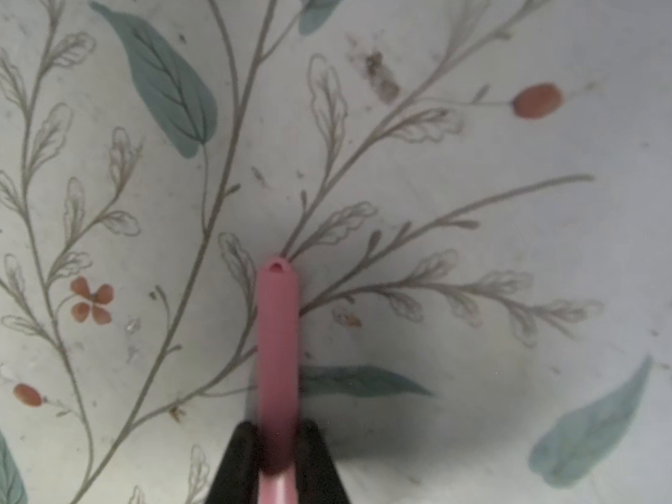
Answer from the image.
Query: Would you say the pink stylus at (276, 333) lies more than 200 millimetres from where the camera is?
Result: no
Query: Would you say the surface at (274, 267) lies more than 55 millimetres from where the camera is?
Result: yes
Query: Would you say the surface at (195, 90) lies more than 43 millimetres from where the camera is?
Result: yes
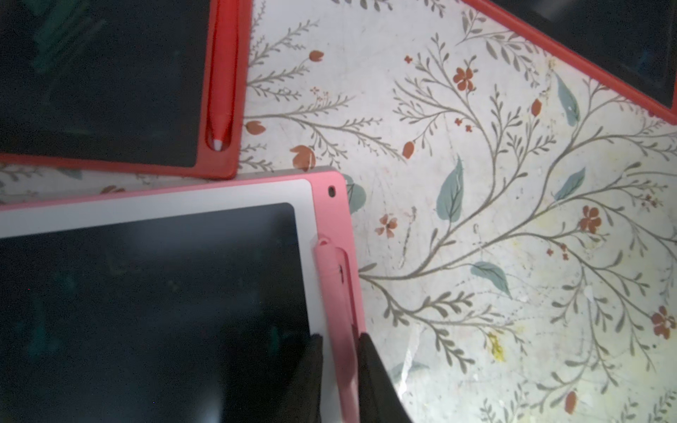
Query: Would you say the pink stylus at (334, 289) lies more than 200 millimetres from where the camera is?
Result: no
Query: Would you say the surface at (446, 287) lies more than 70 millimetres from where the camera is?
Result: yes
Query: Would you say the surface at (552, 212) lies more than 80 millimetres from where the camera is?
Result: yes
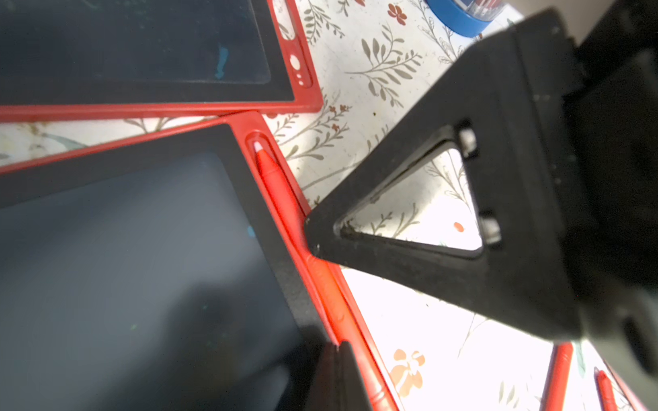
Query: Would you say the stylus at (273, 178) lies more than 60 millimetres from where the camera is?
Result: yes
Query: Would you say the surface at (160, 96) lies more than 64 millimetres from where the camera is?
Result: yes
Query: Would you say the surface at (386, 213) lies more than 90 millimetres from where the camera is?
Result: yes
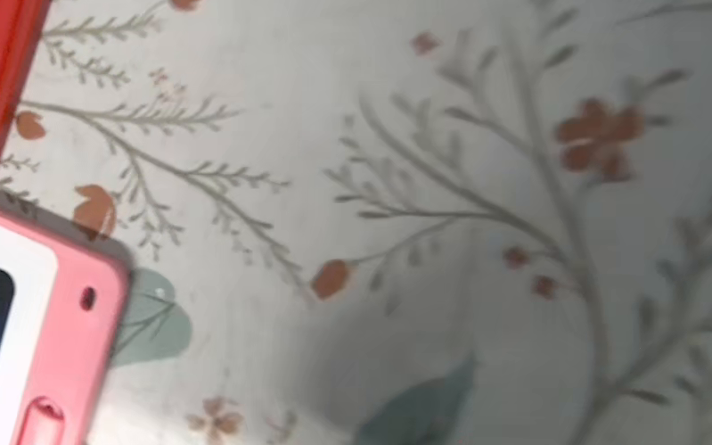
Query: Would you say the surface at (248, 370) lies more than 63 millimetres from where the camera is?
Result: yes
Query: Would you say the surface at (587, 84) lies more than 50 millimetres from where the camera is?
Result: yes
Query: Would you say the surface at (256, 425) lies more than 60 millimetres from where the camera is?
Result: yes
